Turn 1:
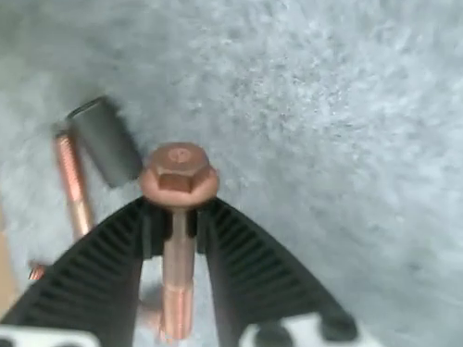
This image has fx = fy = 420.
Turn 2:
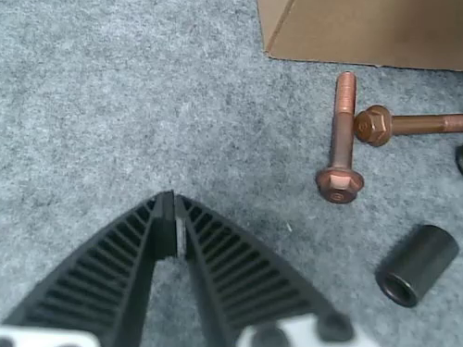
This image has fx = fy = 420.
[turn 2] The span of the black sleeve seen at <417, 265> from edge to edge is 0.023 m.
